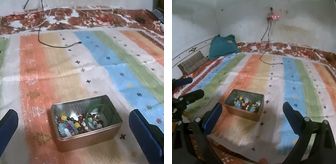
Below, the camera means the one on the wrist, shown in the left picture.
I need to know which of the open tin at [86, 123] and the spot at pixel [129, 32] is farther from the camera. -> It's the spot at pixel [129, 32].
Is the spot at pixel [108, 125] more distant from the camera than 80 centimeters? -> no
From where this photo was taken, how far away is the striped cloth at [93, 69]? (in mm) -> Roughly 525 millimeters.
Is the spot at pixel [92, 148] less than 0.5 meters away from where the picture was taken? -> yes
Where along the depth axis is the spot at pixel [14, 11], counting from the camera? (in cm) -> The camera is 91.4 centimeters from the spot at pixel [14, 11].
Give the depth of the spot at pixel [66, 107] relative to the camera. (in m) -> That's 0.323 meters.
